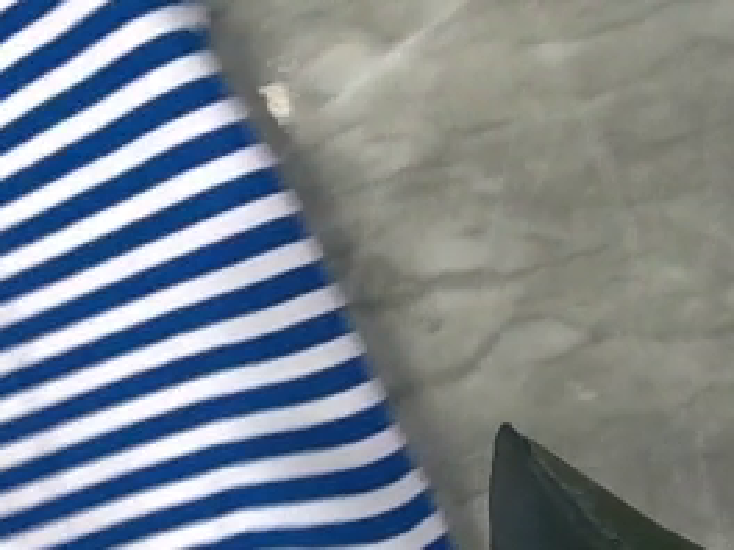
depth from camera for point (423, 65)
22.0 cm

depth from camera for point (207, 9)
22.6 cm

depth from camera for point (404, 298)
22.2 cm

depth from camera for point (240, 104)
22.5 cm

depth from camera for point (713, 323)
21.4 cm

